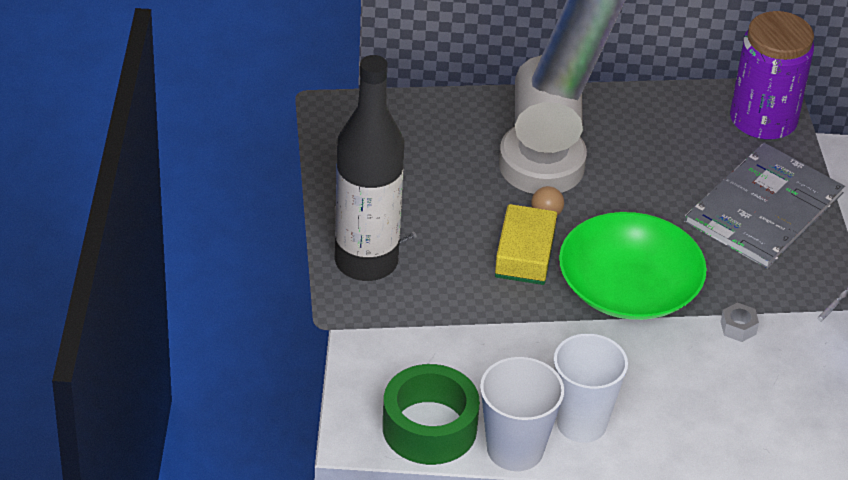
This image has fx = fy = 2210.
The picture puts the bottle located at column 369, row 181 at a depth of 8.2ft.
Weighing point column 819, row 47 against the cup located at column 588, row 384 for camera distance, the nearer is the cup located at column 588, row 384.
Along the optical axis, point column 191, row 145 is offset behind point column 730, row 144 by 2.8ft.
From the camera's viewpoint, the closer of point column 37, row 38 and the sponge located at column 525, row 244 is the sponge located at column 525, row 244.
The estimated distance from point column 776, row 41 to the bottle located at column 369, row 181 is 1.9ft.
